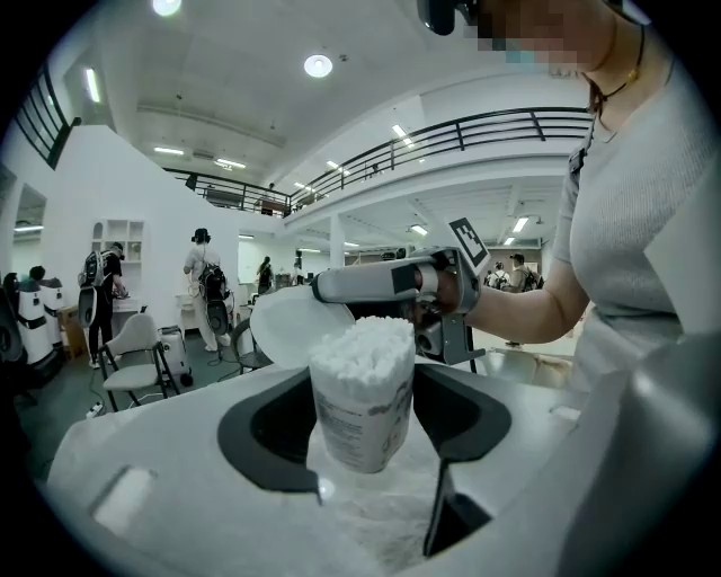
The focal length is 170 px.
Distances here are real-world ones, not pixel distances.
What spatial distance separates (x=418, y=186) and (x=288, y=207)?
4323 millimetres

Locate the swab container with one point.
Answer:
[363, 389]

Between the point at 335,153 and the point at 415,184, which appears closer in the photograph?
the point at 415,184

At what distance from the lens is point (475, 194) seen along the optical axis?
8.465ft

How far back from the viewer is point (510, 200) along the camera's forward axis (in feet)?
7.574

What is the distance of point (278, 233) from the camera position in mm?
4937

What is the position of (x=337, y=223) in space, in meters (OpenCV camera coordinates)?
(-0.579, -1.341, 3.661)

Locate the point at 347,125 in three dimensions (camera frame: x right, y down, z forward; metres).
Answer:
(-0.450, -4.509, 3.806)

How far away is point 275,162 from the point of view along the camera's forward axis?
5648 millimetres

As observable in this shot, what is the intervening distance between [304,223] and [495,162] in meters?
4.427

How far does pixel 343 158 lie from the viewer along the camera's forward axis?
5.858m

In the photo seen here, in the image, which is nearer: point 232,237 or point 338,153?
point 232,237

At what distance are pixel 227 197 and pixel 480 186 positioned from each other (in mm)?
5802

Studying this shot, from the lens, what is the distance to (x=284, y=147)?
4881 millimetres

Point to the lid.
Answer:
(291,327)

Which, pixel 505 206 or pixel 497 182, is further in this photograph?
pixel 505 206

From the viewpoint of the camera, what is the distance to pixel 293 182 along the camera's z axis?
23.815 ft

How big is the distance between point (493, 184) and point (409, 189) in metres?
1.337

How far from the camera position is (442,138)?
2295 mm
